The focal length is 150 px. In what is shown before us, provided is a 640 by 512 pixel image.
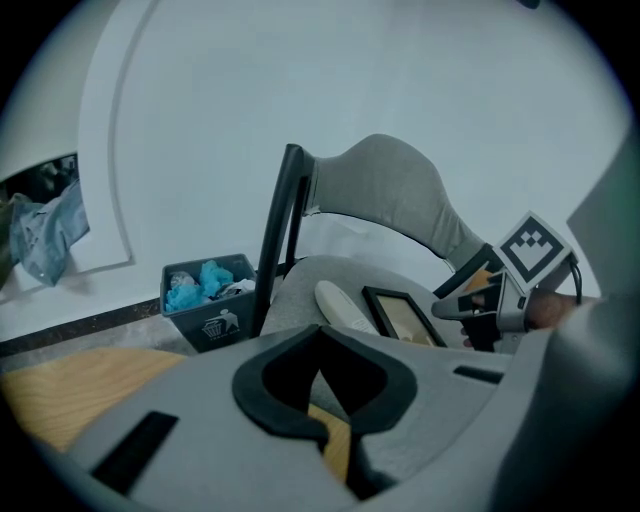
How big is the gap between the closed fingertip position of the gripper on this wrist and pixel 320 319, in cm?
8.8

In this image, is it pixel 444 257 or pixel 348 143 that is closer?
pixel 444 257

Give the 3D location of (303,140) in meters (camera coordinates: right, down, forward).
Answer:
(-0.064, -0.437, 0.510)

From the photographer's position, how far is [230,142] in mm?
353

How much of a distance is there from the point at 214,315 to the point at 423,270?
35.33 inches

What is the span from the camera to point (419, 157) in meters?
0.379

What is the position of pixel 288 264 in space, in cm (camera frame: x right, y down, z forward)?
(-7.3, 2.8, 34.5)

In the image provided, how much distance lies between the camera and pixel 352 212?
412mm

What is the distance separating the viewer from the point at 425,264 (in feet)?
2.258

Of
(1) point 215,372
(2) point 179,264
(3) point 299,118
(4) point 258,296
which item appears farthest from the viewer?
(3) point 299,118

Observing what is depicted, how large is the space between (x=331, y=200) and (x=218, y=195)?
36.3 centimetres

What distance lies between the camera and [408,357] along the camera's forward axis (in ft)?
0.191

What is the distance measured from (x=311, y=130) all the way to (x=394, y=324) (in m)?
0.680

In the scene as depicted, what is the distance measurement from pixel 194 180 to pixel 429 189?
0.703 metres

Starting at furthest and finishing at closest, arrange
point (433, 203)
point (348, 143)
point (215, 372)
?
point (348, 143)
point (433, 203)
point (215, 372)

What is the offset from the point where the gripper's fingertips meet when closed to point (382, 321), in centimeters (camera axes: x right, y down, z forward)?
(8.2, 4.7, 8.8)

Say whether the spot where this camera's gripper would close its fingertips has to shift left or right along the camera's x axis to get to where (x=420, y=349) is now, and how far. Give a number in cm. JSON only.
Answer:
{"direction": "right", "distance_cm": 4.4}

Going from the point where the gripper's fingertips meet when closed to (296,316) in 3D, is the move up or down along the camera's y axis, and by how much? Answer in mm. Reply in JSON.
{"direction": "down", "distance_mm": 31}

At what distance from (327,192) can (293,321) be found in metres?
0.272

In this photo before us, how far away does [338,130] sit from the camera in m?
0.581

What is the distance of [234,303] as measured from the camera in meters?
0.357

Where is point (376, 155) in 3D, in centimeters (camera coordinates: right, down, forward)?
(15.9, -27.2, 36.8)

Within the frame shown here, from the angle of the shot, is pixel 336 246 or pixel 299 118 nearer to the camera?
pixel 299 118

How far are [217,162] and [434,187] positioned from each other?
0.662 meters

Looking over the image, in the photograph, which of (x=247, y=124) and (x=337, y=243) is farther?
(x=337, y=243)

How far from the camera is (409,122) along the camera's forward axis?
22.12 inches

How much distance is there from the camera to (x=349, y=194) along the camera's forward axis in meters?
0.378
